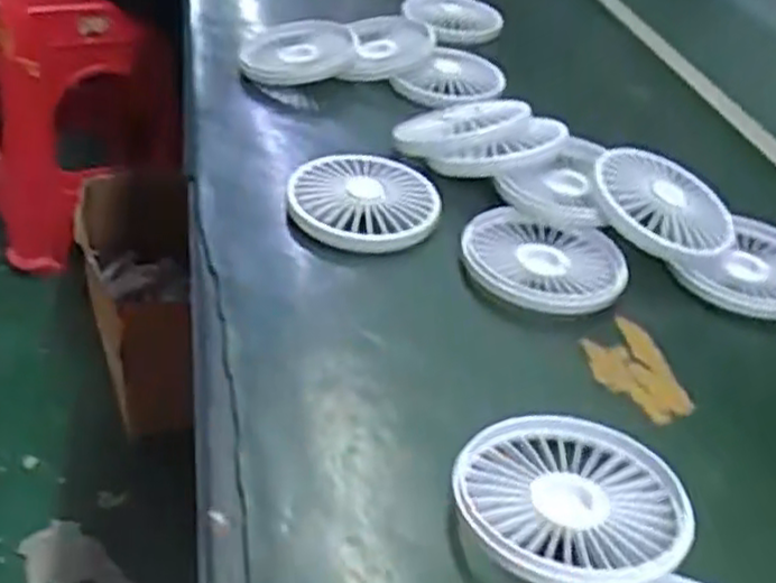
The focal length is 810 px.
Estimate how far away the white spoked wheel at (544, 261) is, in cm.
46.0
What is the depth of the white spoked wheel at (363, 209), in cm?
48.8
